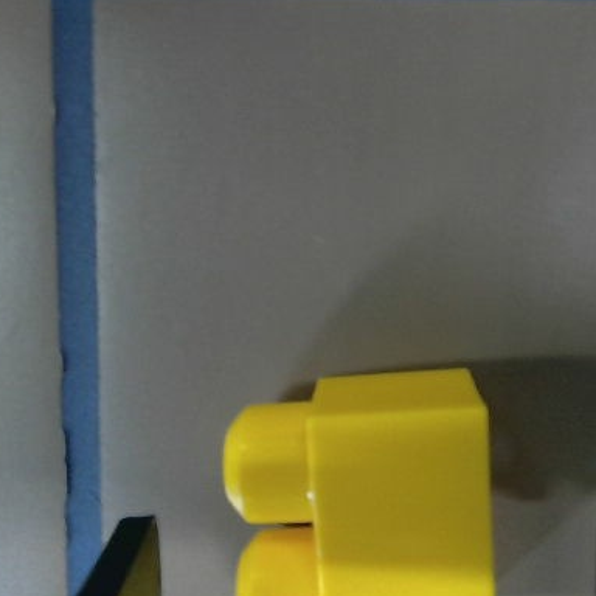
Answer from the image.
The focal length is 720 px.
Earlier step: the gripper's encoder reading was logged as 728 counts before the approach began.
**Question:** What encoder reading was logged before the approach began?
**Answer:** 728 counts

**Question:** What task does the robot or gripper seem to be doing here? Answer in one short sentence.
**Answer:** It seems to be approaching a toy block, perhaps to pick it up.

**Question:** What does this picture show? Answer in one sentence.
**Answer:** It shows a close view of a yellow toy block with rounded studs lying on its side on a grey surface, with a blue strip on the left and a dark tip at the bottom left edge.

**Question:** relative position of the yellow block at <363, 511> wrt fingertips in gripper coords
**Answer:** Travel 0.5 cm left, 0.9 cm up and 0.9 cm back.

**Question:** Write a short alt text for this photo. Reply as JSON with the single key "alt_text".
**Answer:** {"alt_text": "A yellow plastic toy block with rounded studs on a grey surface marked with a blue line"}

